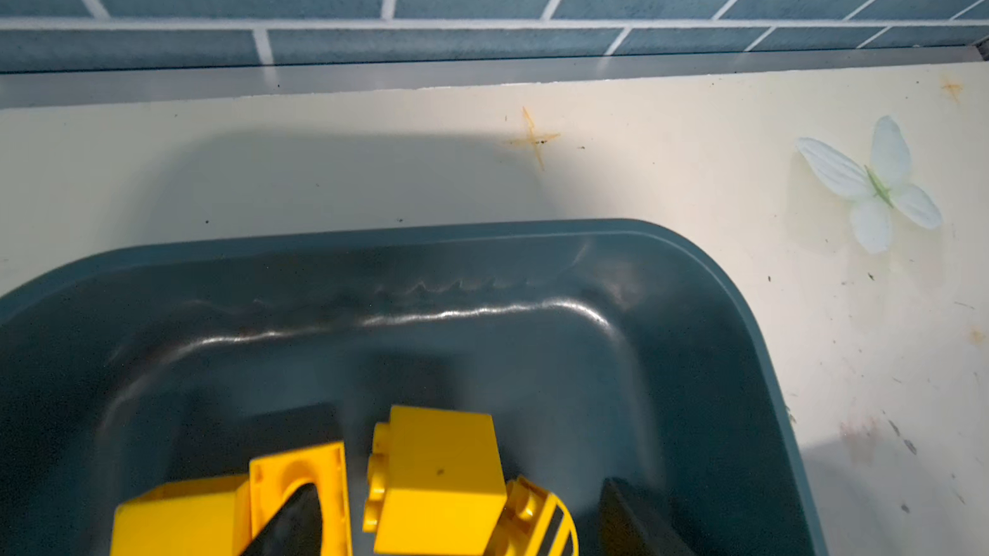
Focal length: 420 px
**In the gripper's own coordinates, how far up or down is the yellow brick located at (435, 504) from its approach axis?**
3.9cm down

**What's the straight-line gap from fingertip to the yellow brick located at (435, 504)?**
4.7cm

